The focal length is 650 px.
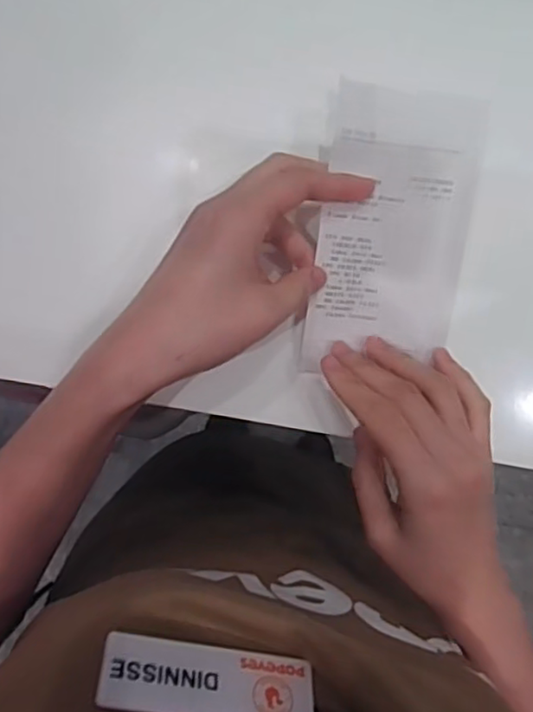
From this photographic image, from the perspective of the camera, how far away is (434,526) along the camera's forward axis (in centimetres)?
29.4

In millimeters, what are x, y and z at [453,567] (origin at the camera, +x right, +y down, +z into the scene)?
(91, 103, 304)

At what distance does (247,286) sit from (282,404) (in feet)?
0.302

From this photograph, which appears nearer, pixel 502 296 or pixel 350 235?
pixel 350 235

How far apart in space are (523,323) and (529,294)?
0.019 m

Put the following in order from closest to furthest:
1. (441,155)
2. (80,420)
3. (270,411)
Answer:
(80,420) < (441,155) < (270,411)

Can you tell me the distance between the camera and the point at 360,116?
1.094 feet

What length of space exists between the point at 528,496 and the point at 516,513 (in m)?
0.043

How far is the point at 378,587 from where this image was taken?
0.343m

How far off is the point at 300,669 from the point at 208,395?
17.2cm

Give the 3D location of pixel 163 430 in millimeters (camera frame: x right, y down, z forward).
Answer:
(-85, 61, 533)

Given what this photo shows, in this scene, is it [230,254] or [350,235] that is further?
[350,235]

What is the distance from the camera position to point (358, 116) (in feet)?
1.092

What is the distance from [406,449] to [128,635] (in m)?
0.148

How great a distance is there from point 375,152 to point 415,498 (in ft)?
0.570

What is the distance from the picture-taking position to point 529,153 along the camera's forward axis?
1.331 ft

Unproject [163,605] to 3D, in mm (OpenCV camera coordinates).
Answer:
(-37, 91, 231)

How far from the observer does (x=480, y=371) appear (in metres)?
0.429

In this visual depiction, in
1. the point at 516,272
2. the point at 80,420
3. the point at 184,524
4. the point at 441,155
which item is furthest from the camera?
the point at 184,524

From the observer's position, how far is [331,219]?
13.50 inches

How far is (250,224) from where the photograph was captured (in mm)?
298

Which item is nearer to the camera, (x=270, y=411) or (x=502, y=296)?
(x=270, y=411)

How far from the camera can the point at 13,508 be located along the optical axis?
0.305 m
